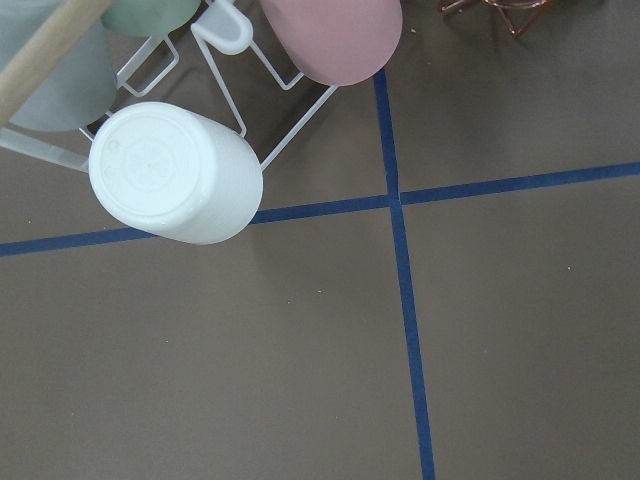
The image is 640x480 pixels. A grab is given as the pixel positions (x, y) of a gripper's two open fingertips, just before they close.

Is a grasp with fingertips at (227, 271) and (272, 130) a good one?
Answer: No

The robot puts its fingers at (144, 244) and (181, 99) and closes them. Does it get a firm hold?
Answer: Yes

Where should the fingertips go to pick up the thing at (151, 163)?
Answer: [[155, 252], [210, 102]]

